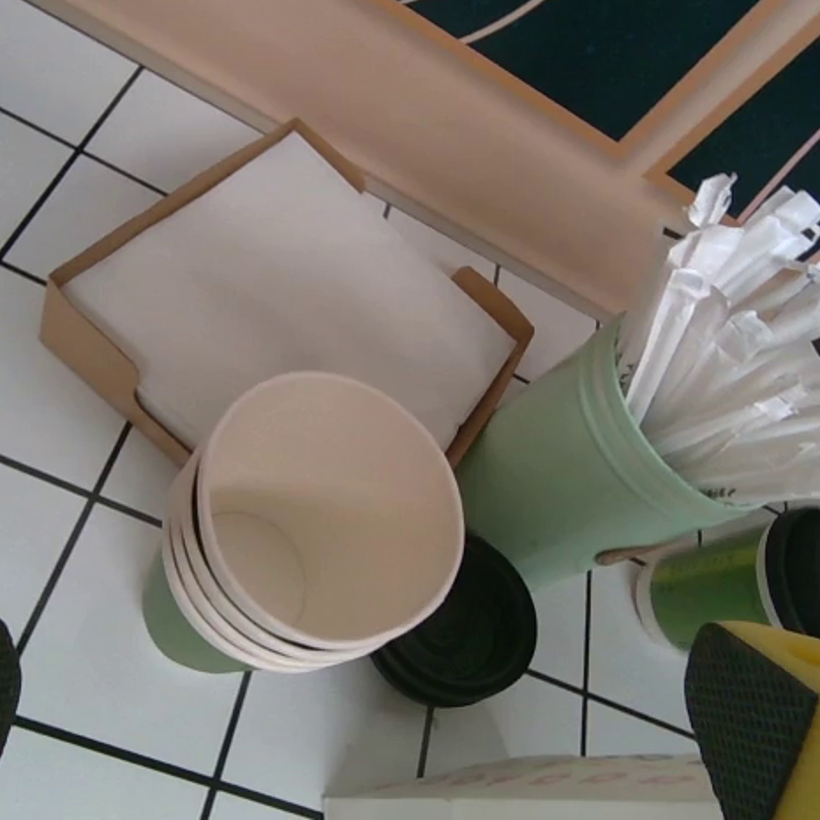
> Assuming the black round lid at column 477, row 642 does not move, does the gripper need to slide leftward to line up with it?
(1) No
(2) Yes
1
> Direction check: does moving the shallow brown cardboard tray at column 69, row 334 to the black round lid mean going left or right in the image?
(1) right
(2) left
1
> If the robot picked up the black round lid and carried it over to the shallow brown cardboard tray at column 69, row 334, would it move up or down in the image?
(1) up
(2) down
1
